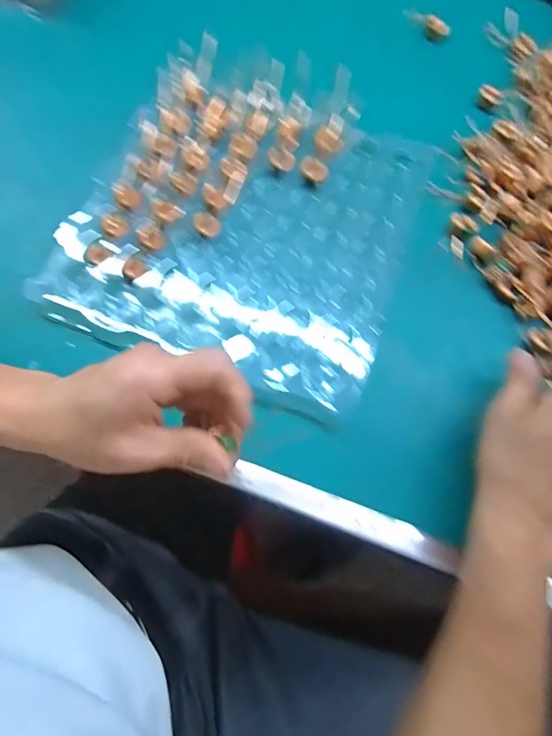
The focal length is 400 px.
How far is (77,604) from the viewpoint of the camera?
0.324 m

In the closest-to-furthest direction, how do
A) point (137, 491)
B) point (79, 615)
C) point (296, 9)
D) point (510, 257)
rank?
point (79, 615) → point (510, 257) → point (137, 491) → point (296, 9)

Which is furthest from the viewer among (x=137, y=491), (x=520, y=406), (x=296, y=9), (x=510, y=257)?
(x=296, y=9)

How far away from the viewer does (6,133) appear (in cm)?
60.4

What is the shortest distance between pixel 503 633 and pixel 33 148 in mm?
838

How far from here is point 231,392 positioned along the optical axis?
22.5cm

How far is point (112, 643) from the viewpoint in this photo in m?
0.323

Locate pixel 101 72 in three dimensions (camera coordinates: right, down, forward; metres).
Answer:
(-0.261, -0.440, 0.597)

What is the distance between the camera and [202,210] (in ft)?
1.198

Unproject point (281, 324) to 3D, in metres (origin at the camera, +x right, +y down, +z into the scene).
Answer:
(0.005, -0.038, 0.350)

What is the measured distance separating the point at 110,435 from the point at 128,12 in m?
0.629

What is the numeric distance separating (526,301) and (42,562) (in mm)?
469

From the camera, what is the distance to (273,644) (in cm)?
43.5

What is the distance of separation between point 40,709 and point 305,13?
1.009 metres

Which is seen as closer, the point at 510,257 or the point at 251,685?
the point at 510,257

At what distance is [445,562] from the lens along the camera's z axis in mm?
293

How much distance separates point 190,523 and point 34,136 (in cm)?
63.6

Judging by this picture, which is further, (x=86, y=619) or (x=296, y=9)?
(x=296, y=9)

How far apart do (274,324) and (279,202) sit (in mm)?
125

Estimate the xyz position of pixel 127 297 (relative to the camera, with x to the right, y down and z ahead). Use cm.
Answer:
(-13.1, -6.2, 35.3)

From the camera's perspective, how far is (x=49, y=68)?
0.550 m

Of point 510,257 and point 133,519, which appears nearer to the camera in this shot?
point 510,257

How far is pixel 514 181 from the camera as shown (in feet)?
1.252
